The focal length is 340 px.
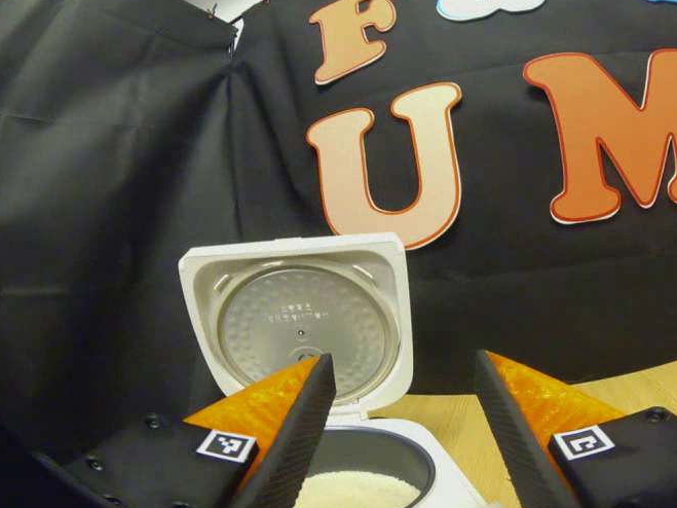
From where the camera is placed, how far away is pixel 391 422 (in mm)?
380

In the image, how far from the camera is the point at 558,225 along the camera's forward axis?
0.44m

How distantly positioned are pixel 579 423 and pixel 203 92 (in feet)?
3.73

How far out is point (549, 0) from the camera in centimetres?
34.0

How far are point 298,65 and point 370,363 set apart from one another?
33.11 inches

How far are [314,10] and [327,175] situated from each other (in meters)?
0.60

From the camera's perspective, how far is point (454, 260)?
1.835 feet

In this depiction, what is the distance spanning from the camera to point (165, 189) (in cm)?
74.6

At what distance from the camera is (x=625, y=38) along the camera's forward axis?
275 mm

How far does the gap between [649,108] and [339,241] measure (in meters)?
0.53

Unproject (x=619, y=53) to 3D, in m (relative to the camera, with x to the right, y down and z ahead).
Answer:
(0.454, -0.369, 0.292)

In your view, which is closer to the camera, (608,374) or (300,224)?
(608,374)

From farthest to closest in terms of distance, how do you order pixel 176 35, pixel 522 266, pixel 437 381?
pixel 176 35 > pixel 437 381 > pixel 522 266

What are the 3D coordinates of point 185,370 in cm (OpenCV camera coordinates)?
(-38.4, 32.9, 70.3)

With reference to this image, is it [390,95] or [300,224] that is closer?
[390,95]

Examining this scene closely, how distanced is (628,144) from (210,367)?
68.6 centimetres

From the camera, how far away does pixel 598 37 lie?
0.31m

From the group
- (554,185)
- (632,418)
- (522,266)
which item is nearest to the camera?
(632,418)

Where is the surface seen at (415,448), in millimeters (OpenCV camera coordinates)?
(69, 245, 295)

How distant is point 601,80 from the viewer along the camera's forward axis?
325mm

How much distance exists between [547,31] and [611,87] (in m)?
0.18

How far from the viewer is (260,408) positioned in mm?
106

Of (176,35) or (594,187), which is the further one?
(176,35)
